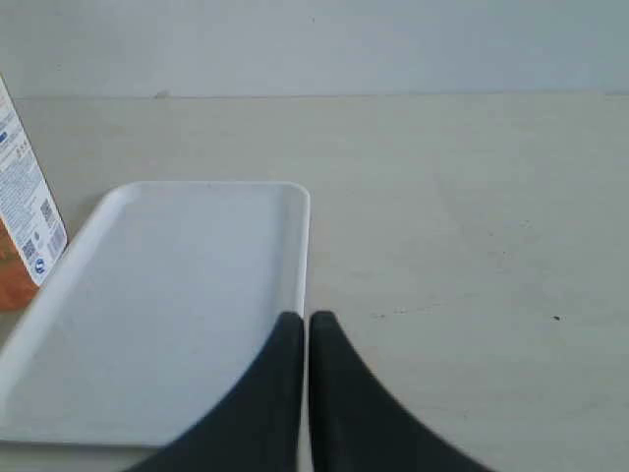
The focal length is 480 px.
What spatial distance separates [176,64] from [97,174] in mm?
212

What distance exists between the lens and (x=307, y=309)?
1.151ft

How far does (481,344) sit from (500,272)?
0.076m

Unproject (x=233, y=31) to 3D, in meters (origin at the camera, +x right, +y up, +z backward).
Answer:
(-0.101, 0.233, -0.616)

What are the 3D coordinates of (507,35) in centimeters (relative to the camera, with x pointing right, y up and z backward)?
(24.1, 22.4, -60.5)

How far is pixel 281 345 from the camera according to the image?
0.098 metres

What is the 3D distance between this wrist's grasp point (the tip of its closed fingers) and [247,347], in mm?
215

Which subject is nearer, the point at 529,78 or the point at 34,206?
the point at 34,206

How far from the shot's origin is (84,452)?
271 millimetres

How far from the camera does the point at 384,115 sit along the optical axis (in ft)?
1.991

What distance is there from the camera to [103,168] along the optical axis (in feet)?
1.706

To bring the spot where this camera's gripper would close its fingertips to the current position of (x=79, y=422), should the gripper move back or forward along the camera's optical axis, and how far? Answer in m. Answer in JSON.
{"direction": "forward", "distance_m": 0.164}

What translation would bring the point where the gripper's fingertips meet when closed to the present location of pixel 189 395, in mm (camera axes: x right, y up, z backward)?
(-75, -77, -176)

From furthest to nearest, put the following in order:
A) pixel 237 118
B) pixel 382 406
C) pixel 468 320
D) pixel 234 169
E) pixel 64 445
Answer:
1. pixel 237 118
2. pixel 234 169
3. pixel 468 320
4. pixel 64 445
5. pixel 382 406

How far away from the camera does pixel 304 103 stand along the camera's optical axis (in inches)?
25.33

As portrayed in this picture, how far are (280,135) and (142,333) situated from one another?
305 millimetres

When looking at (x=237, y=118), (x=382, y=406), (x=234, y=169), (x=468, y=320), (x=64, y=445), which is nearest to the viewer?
(x=382, y=406)

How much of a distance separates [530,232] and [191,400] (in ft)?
0.988

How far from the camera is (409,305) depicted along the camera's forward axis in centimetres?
35.2

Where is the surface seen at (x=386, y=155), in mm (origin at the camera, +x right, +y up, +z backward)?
(80, 66, -527)

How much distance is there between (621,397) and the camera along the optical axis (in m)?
0.290

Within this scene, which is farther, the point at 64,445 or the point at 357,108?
the point at 357,108

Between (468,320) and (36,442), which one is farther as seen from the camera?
(468,320)

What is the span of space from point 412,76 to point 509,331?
1.334 ft

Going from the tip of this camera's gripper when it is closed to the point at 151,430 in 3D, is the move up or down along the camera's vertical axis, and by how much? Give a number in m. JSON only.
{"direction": "down", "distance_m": 0.090}

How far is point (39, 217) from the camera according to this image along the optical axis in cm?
36.4

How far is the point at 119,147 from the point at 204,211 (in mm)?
180
